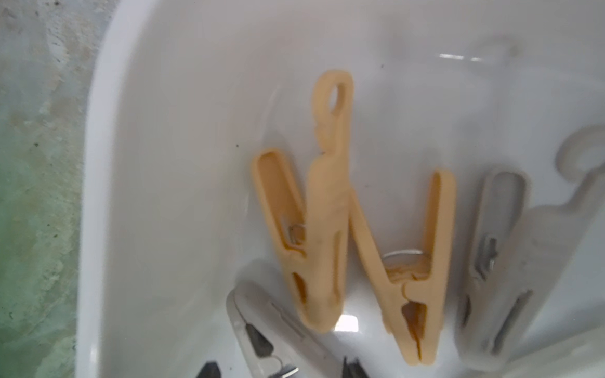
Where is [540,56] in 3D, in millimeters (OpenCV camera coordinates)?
(66, -35, 100)

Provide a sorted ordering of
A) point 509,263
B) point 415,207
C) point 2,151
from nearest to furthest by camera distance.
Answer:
point 509,263 → point 415,207 → point 2,151

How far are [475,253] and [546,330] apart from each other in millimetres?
38

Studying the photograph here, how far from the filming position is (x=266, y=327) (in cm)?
12.0

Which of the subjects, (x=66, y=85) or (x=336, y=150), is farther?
(x=66, y=85)

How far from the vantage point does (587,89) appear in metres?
0.10

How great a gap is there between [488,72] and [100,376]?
12.1cm

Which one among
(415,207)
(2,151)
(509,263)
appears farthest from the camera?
(2,151)

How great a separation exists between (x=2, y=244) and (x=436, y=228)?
17.4 centimetres

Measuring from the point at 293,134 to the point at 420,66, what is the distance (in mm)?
43

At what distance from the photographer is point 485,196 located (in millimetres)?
108

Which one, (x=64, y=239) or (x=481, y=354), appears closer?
(x=481, y=354)

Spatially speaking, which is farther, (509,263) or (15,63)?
(15,63)

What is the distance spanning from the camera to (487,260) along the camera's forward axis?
0.358ft

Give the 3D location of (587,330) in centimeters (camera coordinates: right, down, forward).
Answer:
(9.2, 4.2, 11.7)

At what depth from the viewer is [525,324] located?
104 mm

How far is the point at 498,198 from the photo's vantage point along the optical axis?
109mm

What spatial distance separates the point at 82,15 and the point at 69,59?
16 millimetres

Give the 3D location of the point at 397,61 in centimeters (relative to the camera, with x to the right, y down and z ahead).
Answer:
(2.8, -3.6, 10.6)

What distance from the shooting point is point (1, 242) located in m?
0.14

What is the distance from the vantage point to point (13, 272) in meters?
0.15

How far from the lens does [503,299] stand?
101mm

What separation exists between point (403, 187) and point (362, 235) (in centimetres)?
2.1
